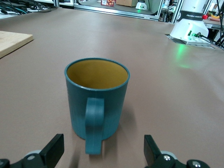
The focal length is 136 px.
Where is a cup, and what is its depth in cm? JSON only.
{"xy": [97, 101], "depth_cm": 14.0}
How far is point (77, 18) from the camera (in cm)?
94.0
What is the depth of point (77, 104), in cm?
15.5
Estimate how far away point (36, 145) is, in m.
0.18
